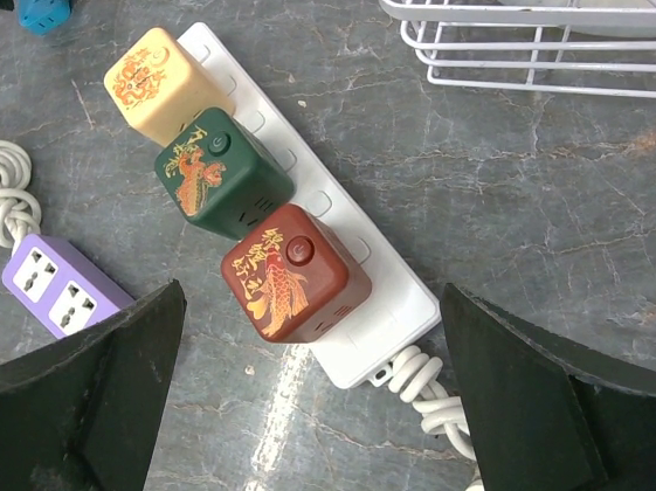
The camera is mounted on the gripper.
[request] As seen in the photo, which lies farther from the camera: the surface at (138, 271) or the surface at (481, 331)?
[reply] The surface at (138, 271).
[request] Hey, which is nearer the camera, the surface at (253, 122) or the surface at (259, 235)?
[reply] It looks like the surface at (259, 235) is nearer.
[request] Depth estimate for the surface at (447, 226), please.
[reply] Depth: 300 mm.
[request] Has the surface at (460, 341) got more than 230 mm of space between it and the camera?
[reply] no
